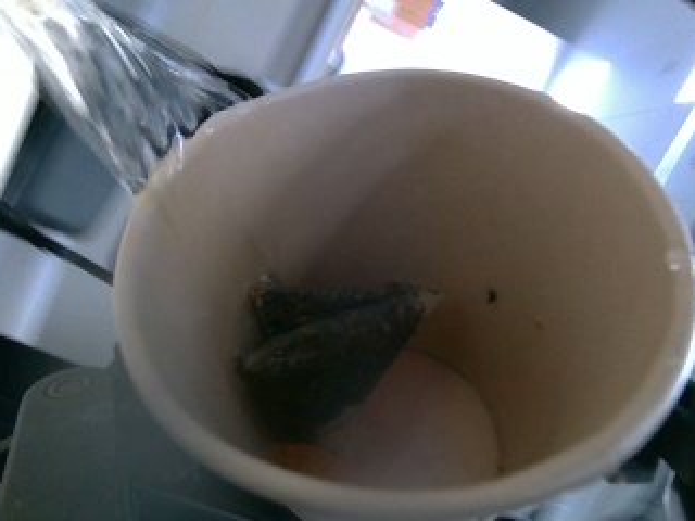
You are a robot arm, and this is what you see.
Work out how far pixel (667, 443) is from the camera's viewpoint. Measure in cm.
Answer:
Approximately 7.1 centimeters.
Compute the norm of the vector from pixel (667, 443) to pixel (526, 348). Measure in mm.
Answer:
Roughly 45 millimeters in a straight line.
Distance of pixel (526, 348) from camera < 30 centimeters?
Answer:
yes
